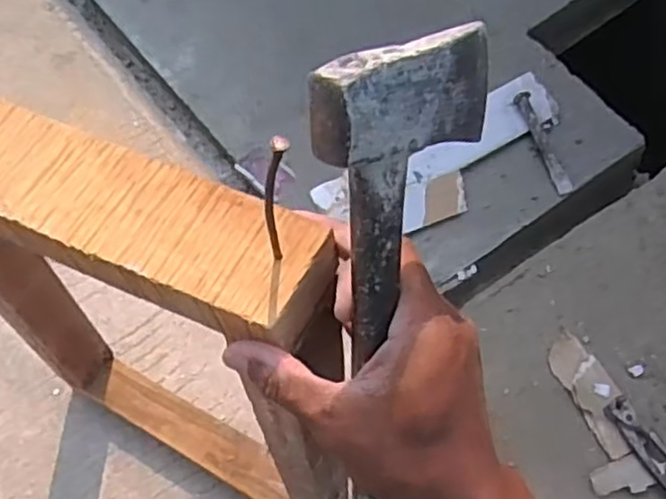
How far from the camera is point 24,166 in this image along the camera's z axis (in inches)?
13.90

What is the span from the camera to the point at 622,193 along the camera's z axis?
98.1cm

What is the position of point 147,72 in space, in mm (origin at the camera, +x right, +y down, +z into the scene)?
(-296, -282, 1209)

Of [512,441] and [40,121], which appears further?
[512,441]

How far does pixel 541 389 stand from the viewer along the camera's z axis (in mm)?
866

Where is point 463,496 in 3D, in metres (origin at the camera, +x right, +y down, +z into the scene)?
(0.056, 0.105, 0.284)

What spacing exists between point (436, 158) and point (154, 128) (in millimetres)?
434

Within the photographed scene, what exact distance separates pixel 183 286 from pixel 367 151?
109 millimetres

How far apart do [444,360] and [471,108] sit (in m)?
0.102

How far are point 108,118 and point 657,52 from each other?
1.018m

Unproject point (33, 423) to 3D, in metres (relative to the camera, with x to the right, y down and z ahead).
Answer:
(-0.368, 0.219, 0.888)

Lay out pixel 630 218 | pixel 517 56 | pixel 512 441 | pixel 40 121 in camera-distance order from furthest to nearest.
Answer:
pixel 517 56 > pixel 630 218 > pixel 512 441 > pixel 40 121

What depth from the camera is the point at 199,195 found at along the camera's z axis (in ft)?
1.097

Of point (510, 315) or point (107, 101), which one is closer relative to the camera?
point (510, 315)

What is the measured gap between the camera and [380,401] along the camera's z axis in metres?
0.285

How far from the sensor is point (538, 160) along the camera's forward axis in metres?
1.021

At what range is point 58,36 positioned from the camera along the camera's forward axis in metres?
1.234

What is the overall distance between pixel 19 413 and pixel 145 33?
65.7 cm

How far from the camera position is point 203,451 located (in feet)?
2.686

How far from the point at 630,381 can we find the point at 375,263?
0.701m

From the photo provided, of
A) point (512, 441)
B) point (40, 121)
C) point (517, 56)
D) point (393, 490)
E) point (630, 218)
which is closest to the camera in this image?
point (393, 490)

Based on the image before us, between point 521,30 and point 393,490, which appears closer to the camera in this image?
point 393,490

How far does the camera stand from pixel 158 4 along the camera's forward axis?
126.8 cm
